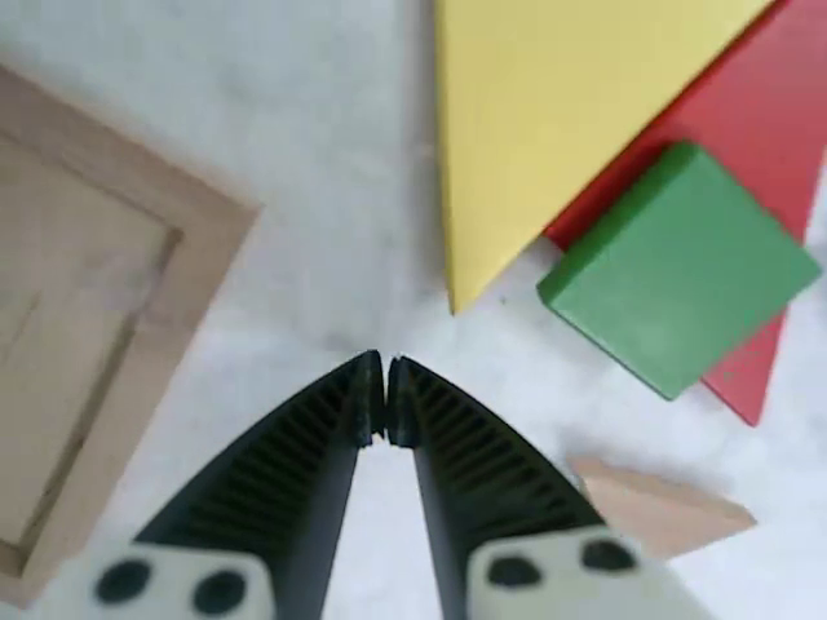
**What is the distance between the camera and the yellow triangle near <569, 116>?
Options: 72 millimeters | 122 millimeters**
122 millimeters

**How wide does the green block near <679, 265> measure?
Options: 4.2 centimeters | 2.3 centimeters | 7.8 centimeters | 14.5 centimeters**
4.2 centimeters

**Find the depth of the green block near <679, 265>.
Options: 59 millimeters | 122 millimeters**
122 millimeters

